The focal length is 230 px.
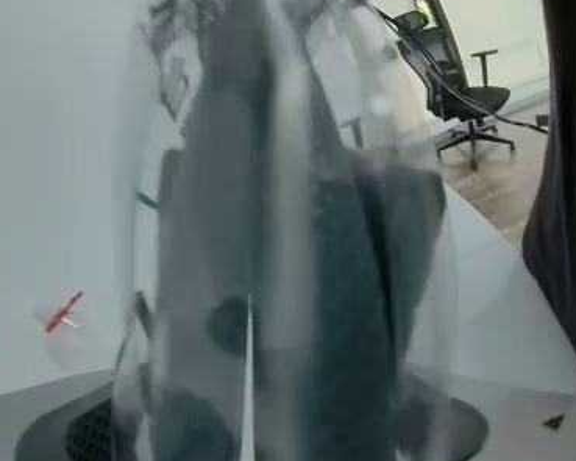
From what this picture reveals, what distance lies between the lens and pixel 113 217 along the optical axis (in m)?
0.358

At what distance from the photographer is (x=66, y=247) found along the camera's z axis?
259 millimetres

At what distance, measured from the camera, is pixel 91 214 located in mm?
319

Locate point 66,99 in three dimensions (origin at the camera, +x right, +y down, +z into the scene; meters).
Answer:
(-0.443, -0.283, 0.330)

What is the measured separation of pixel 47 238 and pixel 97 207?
113mm

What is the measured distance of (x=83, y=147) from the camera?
34.5cm

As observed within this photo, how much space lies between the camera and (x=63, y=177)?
0.288 metres

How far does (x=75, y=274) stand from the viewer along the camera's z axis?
10.13 inches

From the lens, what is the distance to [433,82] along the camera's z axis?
1560mm

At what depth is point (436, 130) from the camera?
2085 millimetres

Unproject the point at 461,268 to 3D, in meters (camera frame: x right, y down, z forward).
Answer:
(0.266, 0.053, 0.320)

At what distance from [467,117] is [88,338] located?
2351 millimetres

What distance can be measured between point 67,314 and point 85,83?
0.509 meters

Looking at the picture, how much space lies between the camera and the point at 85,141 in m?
0.352

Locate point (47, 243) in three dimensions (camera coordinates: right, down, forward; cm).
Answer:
(-33.5, 1.1, 23.3)

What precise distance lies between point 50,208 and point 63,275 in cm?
10.9
